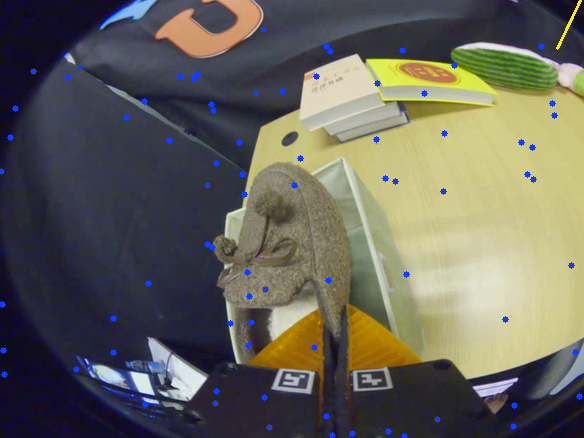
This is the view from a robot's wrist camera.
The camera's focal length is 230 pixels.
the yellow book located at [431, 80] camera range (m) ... 0.31
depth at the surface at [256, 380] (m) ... 0.07
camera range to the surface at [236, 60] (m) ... 0.56
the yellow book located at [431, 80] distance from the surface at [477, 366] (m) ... 0.59
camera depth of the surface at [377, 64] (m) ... 0.39
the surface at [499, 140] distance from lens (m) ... 0.27
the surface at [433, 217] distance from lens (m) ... 0.32
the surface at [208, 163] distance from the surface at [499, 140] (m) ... 0.99
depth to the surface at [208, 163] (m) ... 0.92
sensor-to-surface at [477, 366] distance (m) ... 0.17
